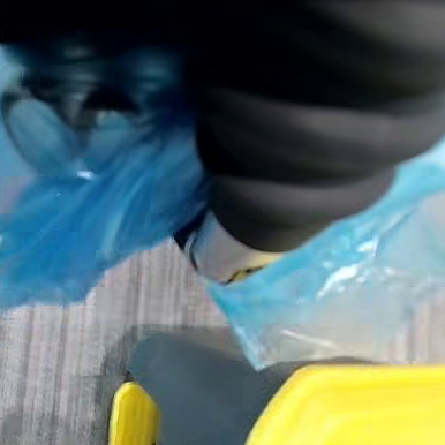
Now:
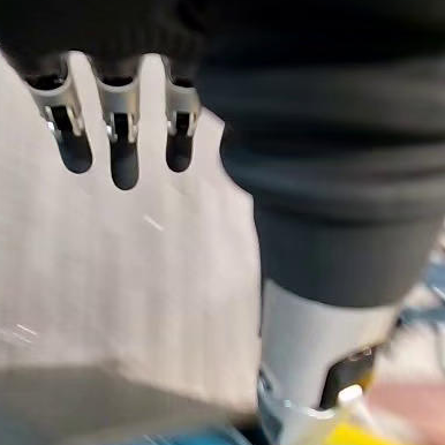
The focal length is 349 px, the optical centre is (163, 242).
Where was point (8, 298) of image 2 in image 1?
[184, 276]
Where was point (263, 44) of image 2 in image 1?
on the gripper
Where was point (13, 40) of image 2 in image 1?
on the gripper
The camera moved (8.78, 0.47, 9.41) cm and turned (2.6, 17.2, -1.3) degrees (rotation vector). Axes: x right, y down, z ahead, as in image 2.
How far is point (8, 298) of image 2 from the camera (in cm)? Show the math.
Same point in image 1: (184, 276)
Lens distortion: small
With the camera's turn undone = (184, 276) rotated by (-2.6, -17.2, 1.3) degrees = (76, 293)
Parallax in x = 76 − 8 = 68 px
Pixels from centre = 76 − 163 = -87 px
Depth = (focal length × move right − pixels from centre × move ahead) ÷ parallax = (349 × 8.78 − (-87) × 9.41) ÷ 68 = (3064.22 − (-818.67)) ÷ 68 = 3882.89 ÷ 68 = 57.1 cm
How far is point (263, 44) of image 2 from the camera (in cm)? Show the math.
Same point in image 1: it moves with the camera, so can't triangulate
Depth ≈ 5.6 cm
